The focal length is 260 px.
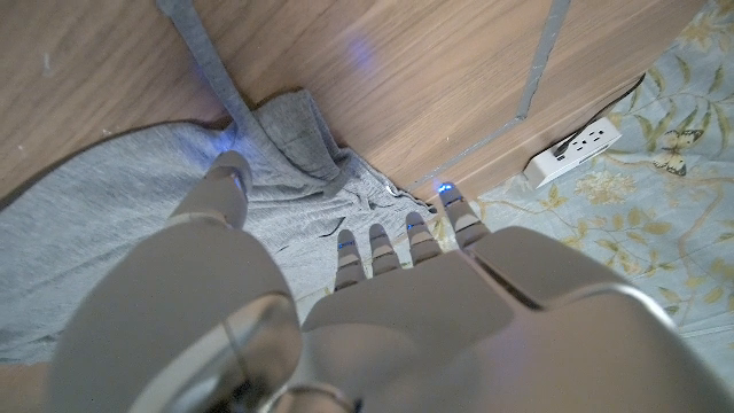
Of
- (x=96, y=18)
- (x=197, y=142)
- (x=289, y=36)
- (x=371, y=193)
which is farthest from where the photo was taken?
(x=371, y=193)

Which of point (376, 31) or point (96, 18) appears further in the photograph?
point (376, 31)

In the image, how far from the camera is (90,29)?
0.104 m

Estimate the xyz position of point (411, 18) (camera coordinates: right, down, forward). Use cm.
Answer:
(3.0, -10.9, 15.7)

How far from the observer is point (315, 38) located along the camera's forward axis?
0.143 m

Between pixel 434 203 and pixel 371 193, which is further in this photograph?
pixel 434 203

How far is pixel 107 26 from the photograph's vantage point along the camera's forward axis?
105 mm

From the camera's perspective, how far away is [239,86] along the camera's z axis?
14.8cm

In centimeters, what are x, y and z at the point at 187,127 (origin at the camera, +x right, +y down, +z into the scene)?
(-10.3, -4.6, 15.2)

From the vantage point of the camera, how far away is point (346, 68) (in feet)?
0.547

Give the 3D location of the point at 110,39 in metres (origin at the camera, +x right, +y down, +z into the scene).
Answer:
(-0.106, -0.067, 0.108)

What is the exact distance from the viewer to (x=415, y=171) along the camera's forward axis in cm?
33.9

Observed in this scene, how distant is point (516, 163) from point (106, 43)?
56.8 centimetres

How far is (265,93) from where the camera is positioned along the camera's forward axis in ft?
0.519

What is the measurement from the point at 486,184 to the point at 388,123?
38.9 cm

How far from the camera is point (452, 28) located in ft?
0.578

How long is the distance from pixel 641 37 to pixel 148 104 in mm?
483

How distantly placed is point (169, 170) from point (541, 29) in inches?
11.88

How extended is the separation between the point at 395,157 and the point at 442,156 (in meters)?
0.084

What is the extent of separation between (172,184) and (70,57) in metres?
0.076

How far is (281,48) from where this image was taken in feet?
0.459

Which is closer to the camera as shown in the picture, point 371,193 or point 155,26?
point 155,26

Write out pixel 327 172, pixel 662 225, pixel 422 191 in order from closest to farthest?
pixel 327 172 → pixel 422 191 → pixel 662 225
